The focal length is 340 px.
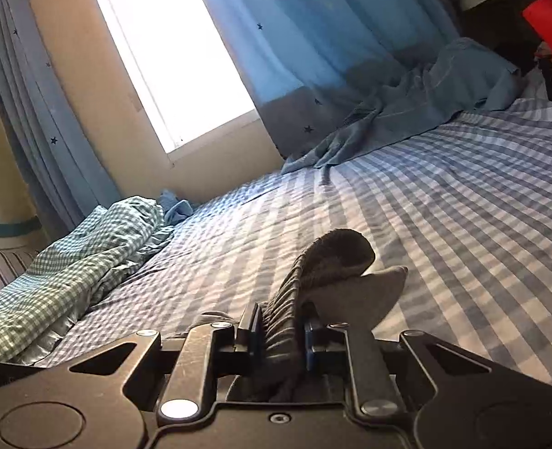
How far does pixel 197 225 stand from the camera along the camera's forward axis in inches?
45.09

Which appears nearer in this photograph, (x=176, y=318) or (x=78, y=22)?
(x=176, y=318)

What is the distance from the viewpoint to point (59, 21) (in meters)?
1.303

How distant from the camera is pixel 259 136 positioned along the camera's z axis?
4.702 feet

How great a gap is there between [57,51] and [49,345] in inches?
60.23

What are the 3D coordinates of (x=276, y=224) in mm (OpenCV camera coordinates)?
(0, 1, 731)

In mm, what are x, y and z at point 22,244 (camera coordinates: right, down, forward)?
(-1304, 97, 1398)

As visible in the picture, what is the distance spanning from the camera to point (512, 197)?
14.55 inches

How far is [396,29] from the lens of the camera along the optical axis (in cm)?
121.4

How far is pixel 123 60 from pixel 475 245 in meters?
1.625

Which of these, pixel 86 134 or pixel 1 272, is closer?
pixel 1 272

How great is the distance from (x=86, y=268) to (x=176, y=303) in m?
0.434

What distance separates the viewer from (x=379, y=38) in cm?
124.4

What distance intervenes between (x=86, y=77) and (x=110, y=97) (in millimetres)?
198

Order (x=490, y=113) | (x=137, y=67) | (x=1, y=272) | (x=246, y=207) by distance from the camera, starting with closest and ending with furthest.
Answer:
(x=490, y=113) → (x=246, y=207) → (x=1, y=272) → (x=137, y=67)

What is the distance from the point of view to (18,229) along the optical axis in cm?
141.6

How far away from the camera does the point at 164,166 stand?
152.4 cm

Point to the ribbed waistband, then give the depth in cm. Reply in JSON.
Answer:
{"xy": [299, 293], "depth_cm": 13.6}
